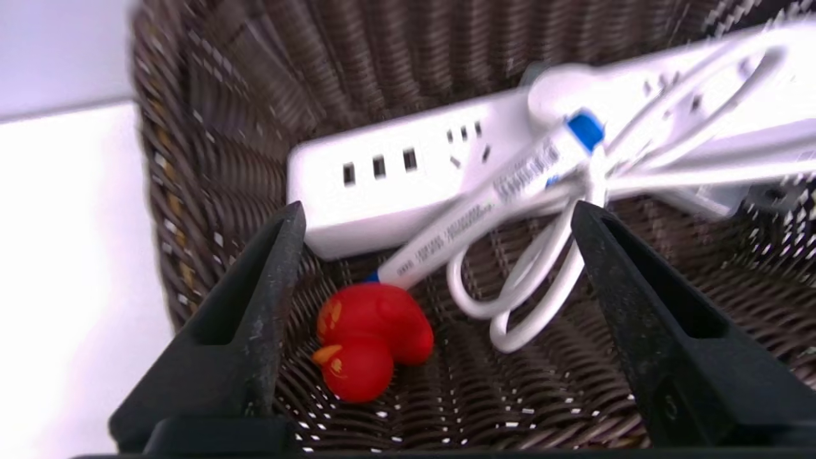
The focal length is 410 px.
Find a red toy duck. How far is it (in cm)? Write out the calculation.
Position in the image: (375, 333)
Edge pixels: (322, 370), (415, 301)
Size in the image = √((415 - 322)² + (370 - 301)²) = 116 px
Actual size ≈ 4.6 cm
Distance = focal length × actual size / size in the image = 410 × 4.6 / 116 = 16.3 cm
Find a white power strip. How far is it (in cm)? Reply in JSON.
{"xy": [380, 174], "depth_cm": 18.1}
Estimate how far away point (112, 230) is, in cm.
24.1
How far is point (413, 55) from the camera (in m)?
0.204
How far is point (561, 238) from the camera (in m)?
0.152
